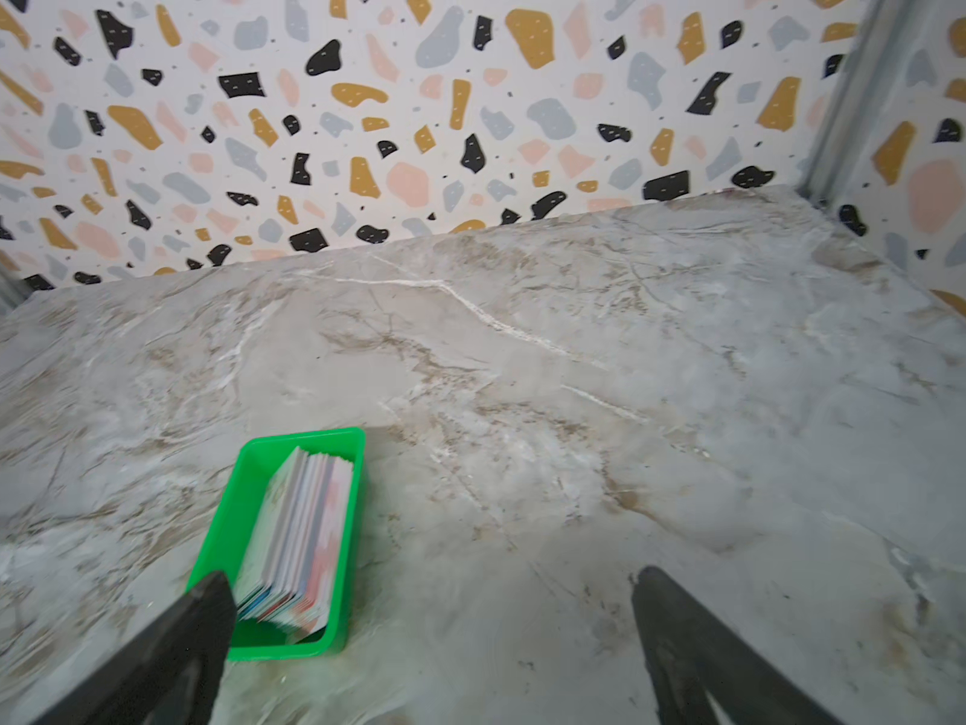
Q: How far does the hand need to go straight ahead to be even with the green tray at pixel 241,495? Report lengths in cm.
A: 15.0 centimetres from the fingertips.
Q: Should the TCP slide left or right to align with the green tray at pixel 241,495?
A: Left, I think.
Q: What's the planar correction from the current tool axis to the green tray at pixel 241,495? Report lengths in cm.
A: The gripper should go 13.8 centimetres to the left and 11.7 centimetres down.
